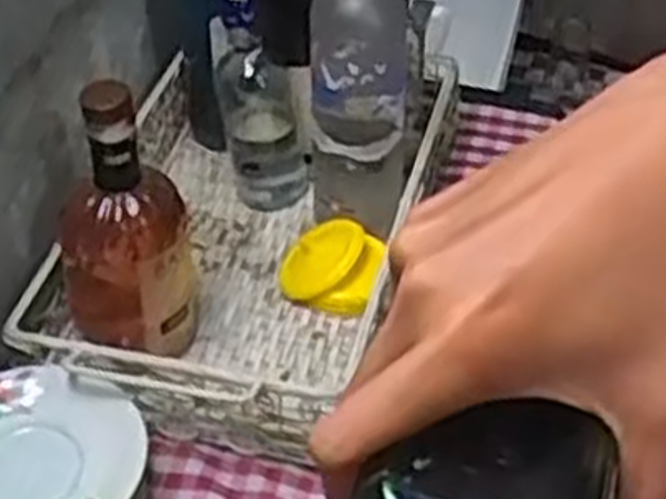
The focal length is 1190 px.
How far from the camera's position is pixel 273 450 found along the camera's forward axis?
849mm

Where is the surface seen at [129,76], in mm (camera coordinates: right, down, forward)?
(-179, -152, 1041)

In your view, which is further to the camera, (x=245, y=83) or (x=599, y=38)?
(x=599, y=38)

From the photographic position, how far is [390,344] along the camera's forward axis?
0.321 metres

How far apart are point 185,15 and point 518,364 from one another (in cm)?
76.1

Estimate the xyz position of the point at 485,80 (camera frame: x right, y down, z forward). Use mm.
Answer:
(202, -224, 1559)

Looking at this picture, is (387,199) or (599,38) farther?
(599,38)

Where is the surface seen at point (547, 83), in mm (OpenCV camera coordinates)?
(324, -250, 1771)

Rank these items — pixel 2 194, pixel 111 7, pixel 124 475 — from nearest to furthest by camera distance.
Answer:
pixel 124 475 → pixel 2 194 → pixel 111 7

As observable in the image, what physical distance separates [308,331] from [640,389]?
2.095 ft

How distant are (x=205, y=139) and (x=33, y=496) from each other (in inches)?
16.77

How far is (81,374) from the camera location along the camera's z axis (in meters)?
0.816

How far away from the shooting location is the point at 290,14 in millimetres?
975

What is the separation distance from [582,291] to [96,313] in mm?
652

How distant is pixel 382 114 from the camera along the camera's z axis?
93.4cm

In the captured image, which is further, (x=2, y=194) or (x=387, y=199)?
(x=387, y=199)

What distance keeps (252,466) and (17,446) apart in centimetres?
16.1

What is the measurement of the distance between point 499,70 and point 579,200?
1285 millimetres

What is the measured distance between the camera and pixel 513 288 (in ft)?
0.997

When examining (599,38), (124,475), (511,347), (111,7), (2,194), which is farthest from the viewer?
(599,38)

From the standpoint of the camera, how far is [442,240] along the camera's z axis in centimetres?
32.4

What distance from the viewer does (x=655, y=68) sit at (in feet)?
1.082

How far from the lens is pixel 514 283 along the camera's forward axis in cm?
30.4
